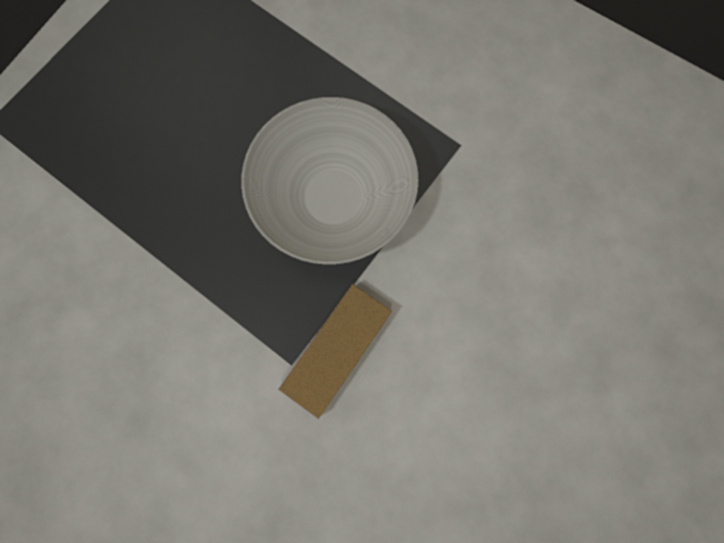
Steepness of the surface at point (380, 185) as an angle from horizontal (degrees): 43
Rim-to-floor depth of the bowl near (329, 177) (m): 0.046
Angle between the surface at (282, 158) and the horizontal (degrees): 45
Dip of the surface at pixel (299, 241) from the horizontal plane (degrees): 46
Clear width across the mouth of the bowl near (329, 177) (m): 0.144
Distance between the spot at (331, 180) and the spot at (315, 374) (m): 0.180
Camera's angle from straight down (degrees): 10
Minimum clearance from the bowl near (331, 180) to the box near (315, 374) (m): 0.029
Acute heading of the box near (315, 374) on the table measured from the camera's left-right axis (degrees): 55
